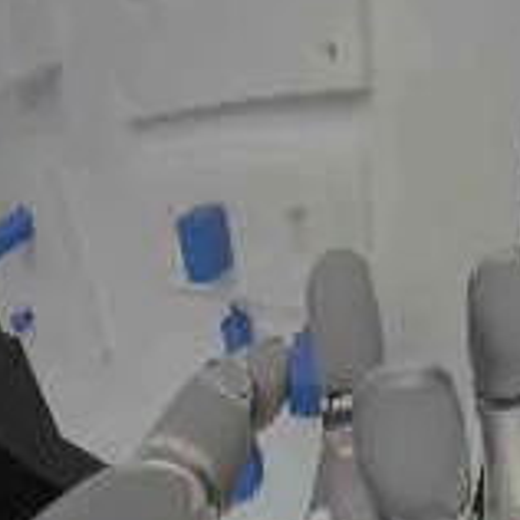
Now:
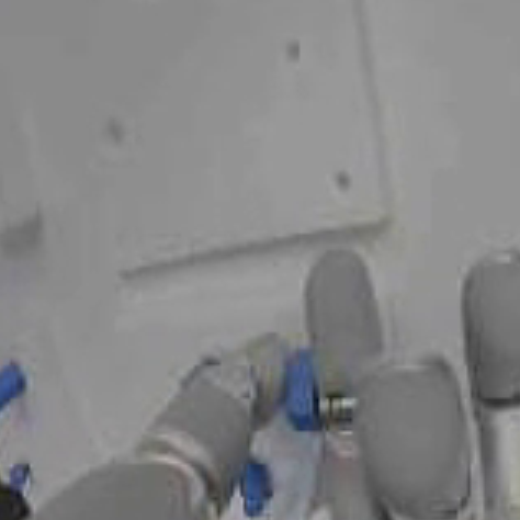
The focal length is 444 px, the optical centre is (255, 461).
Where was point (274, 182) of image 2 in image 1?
[272, 47]
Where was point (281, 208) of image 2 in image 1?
[277, 70]
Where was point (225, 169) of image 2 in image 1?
[230, 32]
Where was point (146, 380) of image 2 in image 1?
[147, 224]
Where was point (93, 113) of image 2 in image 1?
out of view
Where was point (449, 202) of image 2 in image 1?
[426, 80]
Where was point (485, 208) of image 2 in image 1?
[458, 90]
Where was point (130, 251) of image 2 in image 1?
[140, 102]
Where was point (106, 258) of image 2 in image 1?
[118, 108]
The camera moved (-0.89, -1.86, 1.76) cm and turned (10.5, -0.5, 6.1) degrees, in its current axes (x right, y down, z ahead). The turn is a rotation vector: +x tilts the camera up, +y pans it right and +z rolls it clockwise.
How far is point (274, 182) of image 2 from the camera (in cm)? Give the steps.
Same point in image 1: (272, 47)
Lens distortion: too large to triangulate
Depth by eye ≈ 11.8 cm
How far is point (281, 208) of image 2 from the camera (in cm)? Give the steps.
Same point in image 1: (277, 70)
Lens distortion: too large to triangulate
Depth by eye ≈ 12.1 cm
